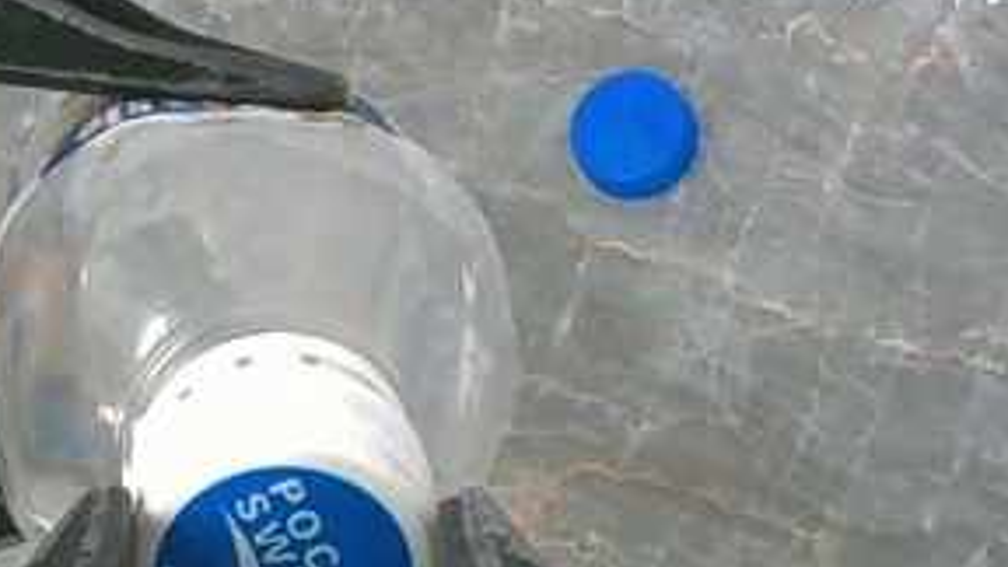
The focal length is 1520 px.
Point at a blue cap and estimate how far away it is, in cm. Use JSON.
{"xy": [638, 117], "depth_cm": 36.8}
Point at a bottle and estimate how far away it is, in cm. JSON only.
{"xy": [246, 292], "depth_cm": 17.2}
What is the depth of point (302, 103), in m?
0.221
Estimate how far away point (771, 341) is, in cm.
35.2
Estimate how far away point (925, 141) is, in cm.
34.8
